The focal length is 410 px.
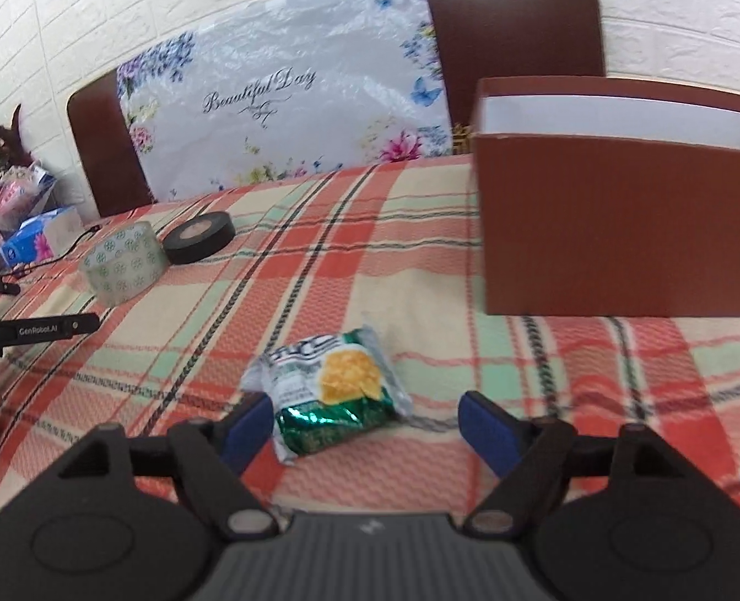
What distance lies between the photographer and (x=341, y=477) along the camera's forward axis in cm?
15.7

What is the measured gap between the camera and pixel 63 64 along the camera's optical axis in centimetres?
49.6

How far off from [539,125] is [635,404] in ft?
0.814

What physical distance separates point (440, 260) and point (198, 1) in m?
0.514

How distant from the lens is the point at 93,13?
0.439 metres

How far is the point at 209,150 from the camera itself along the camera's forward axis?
53.8cm

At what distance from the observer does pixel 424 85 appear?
441mm

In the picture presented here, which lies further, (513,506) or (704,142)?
(704,142)

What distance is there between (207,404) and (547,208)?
0.654 ft

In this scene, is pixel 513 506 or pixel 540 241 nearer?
pixel 513 506

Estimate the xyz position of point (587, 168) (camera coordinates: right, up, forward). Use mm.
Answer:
(97, 60, 159)

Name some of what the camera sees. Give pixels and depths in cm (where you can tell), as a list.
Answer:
- green snack packet (331, 394): 15.7 cm
- brown open box (637, 217): 16.5 cm
- clear roll (125, 263)

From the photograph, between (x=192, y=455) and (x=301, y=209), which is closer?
(x=192, y=455)

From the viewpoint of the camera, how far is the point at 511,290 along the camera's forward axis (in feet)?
0.707

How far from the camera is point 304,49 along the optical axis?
1.437 feet

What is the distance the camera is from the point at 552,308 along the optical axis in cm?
21.4

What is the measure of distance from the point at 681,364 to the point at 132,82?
719mm

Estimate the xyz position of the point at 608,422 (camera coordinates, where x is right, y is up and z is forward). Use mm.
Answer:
(97, -49, 142)
